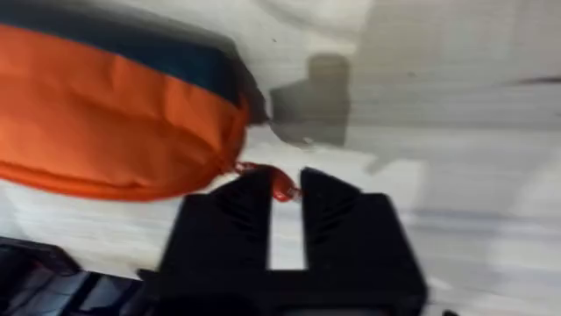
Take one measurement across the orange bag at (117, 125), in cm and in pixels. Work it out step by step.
Physical size: about 8.4 cm
Edges: (110, 198), (126, 44)
Apparent size = sqrt((126 - 110)^2 + (198 - 44)^2) = 155 px
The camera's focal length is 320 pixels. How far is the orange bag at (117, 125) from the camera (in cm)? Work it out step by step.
Depth = focal length * physical size / apparent size = 320 * 8.4 / 155 = 17.3 cm
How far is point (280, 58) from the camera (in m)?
0.192
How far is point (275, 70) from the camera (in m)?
0.198
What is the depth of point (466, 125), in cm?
19.3
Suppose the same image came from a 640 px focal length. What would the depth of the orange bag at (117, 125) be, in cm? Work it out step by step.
Depth = focal length * physical size / apparent size = 640 * 8.4 / 155 = 34.7 cm
